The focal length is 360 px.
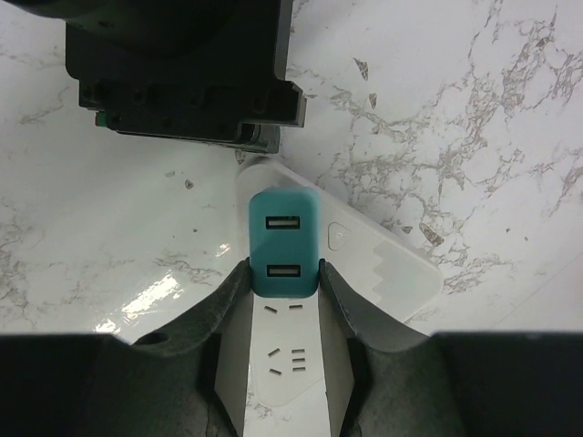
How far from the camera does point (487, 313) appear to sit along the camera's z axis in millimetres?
293

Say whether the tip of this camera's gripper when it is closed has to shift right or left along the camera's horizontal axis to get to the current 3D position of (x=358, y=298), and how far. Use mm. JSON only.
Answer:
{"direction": "right", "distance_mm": 22}

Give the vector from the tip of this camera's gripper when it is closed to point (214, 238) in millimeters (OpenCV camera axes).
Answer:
(-43, -9, 65)

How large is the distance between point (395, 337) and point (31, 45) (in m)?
0.204

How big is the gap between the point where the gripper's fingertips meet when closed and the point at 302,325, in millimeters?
84

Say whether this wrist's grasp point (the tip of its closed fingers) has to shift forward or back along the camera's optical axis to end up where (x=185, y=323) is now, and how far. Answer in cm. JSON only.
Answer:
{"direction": "back", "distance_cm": 6.5}

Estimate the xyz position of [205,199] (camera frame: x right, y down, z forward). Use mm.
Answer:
(-49, -11, 208)

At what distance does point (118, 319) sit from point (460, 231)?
24.1 centimetres

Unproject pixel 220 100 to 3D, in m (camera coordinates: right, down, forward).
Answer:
(-0.021, -0.036, 0.108)

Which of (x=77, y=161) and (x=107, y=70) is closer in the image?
(x=107, y=70)

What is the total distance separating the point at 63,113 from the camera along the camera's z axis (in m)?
0.178

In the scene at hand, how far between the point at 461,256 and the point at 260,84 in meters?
0.230

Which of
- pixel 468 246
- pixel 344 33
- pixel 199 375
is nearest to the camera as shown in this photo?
pixel 199 375

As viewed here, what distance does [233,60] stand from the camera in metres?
0.101

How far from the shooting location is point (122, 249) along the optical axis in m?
0.201

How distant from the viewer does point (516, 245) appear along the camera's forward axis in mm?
284

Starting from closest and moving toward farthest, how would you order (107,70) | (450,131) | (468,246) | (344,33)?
(107,70) → (344,33) → (450,131) → (468,246)

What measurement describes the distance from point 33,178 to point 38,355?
0.610 feet

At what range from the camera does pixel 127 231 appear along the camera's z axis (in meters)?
0.200

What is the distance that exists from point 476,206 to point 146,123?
0.239 metres

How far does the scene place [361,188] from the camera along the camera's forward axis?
234 millimetres

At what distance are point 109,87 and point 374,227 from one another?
145mm

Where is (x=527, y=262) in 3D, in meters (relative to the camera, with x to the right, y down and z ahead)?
(0.197, 0.036, 0.293)

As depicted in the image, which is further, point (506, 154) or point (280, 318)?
point (506, 154)

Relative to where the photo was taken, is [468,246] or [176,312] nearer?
[176,312]

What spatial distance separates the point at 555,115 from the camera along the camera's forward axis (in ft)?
0.868

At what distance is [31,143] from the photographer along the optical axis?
0.581 ft
